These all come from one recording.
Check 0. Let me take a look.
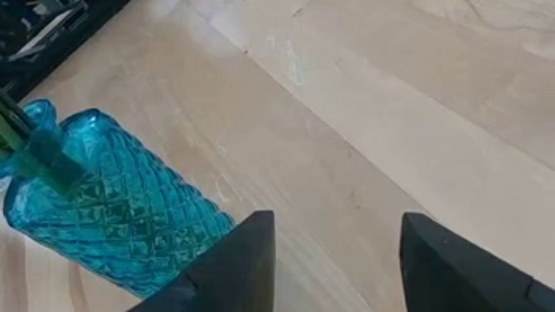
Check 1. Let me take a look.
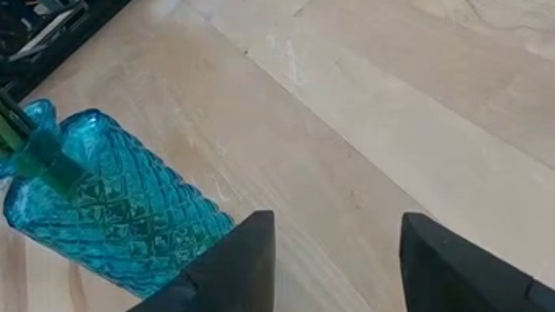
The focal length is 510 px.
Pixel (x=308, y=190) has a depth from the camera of 11 inches.
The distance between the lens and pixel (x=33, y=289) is 15 inches.
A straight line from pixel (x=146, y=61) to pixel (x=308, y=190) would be 11 inches long.
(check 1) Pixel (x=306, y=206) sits 11 inches from the camera.
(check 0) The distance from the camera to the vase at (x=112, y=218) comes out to 8 inches.
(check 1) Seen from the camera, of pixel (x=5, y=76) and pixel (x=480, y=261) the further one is pixel (x=5, y=76).
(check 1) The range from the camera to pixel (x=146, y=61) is 19 inches.
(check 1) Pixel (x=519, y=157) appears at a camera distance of 9 inches.
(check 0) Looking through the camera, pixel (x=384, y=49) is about 12 inches away.
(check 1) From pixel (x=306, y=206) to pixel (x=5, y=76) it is 20 inches.
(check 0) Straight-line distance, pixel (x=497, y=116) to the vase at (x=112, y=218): 7 inches.
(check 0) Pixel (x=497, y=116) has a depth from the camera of 9 inches.
